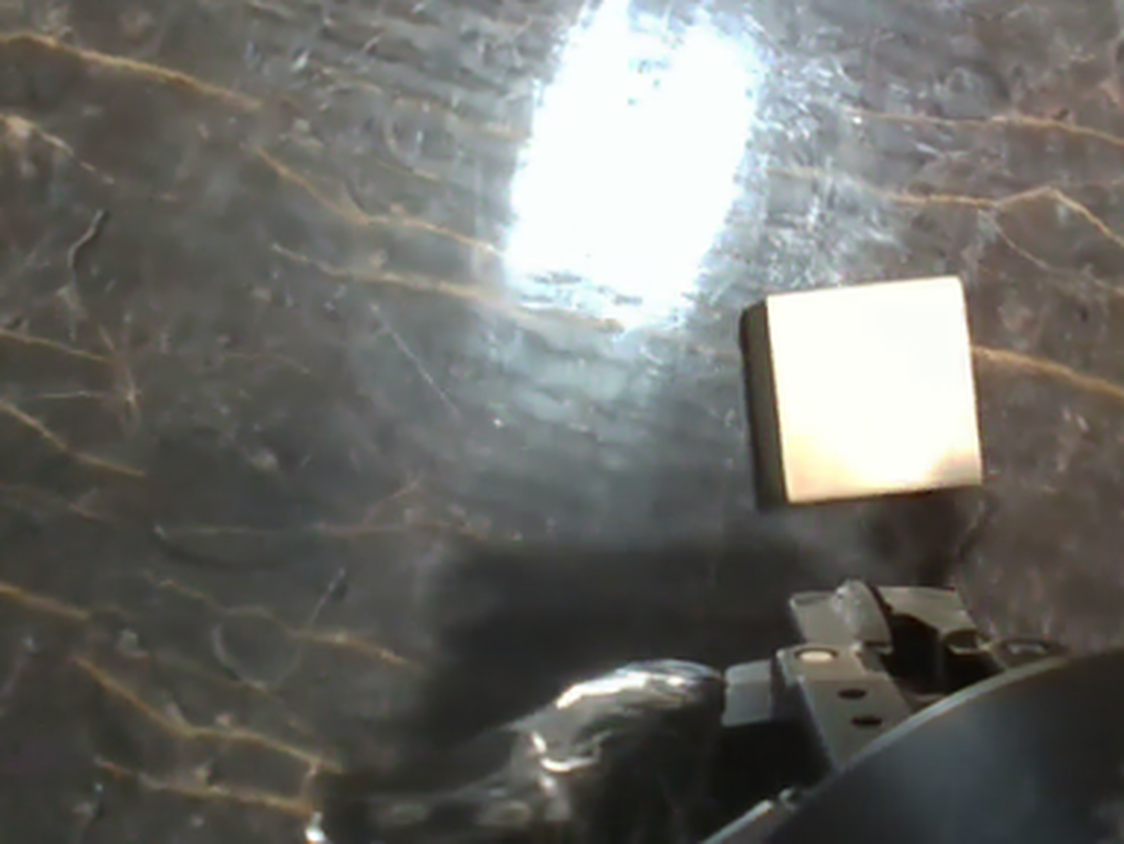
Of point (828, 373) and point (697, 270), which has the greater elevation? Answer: point (828, 373)
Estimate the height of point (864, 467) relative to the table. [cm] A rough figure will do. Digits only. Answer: 5
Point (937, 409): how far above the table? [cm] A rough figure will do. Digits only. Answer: 5
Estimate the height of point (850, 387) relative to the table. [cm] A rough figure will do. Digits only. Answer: 5
